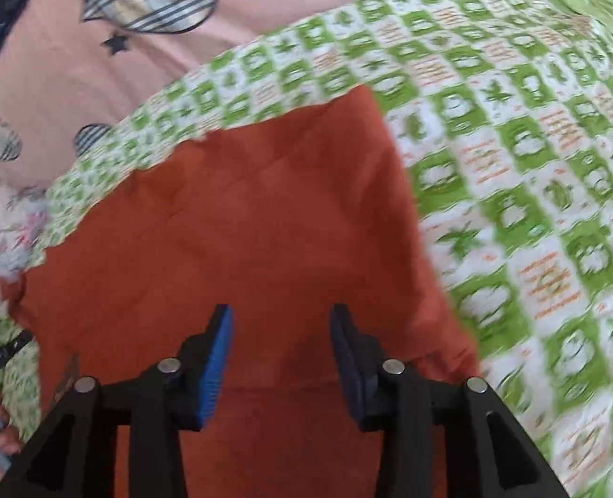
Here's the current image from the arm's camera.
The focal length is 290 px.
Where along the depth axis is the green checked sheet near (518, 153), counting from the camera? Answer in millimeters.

155 millimeters

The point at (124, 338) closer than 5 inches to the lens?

no

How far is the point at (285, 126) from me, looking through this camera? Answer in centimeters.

24.7 centimeters

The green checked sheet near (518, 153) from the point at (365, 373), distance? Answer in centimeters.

18.4 centimeters

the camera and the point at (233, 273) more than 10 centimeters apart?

yes

